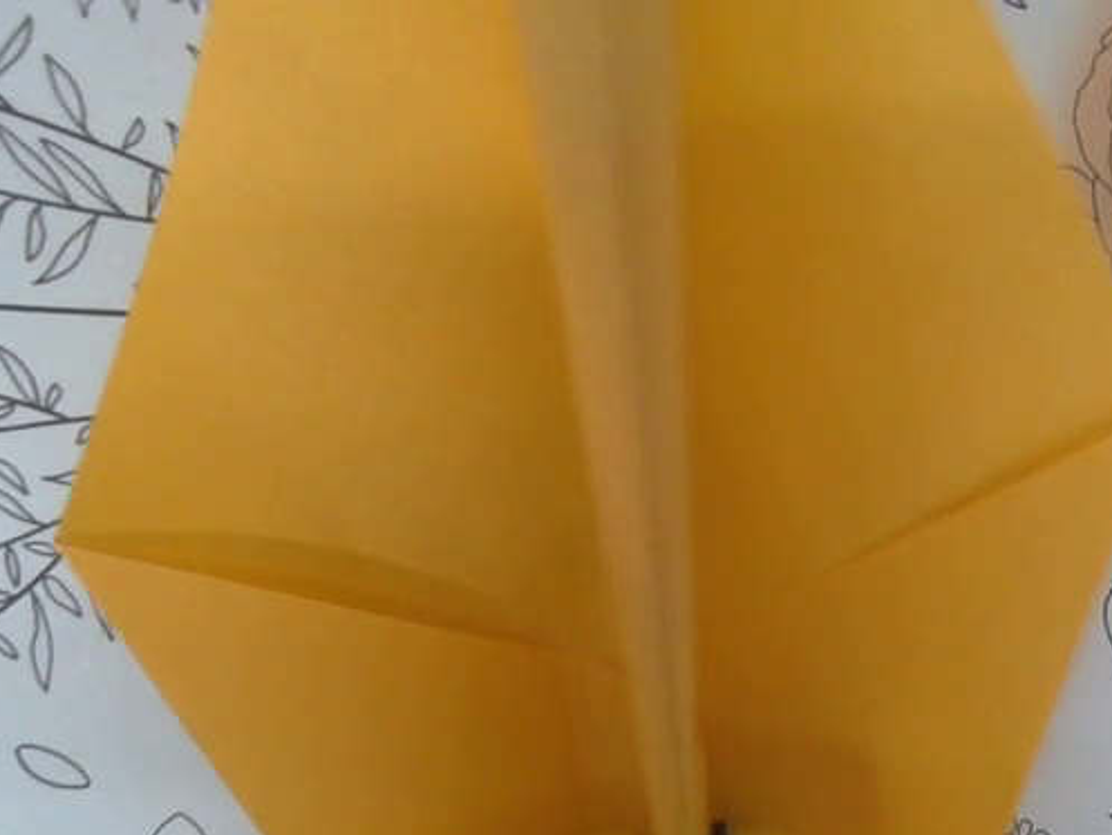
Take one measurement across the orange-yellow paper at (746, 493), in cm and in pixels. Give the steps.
Real size ≈ 10.2 cm
Endpoints: (135, 314), (1088, 594)
Size in the image = √((1088 − 135)² + (594 − 314)²) = 993 px
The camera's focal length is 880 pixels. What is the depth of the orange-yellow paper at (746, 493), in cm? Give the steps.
Depth = focal length × real size ÷ size in the image = 880 × 10.2 ÷ 993 = 9.0 cm
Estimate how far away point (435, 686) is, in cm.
8.6
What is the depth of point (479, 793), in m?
0.087
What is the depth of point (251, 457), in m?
0.084
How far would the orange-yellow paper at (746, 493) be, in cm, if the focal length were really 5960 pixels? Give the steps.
Depth = focal length × real size ÷ size in the image = 5960 × 10.2 ÷ 993 = 61.2 cm
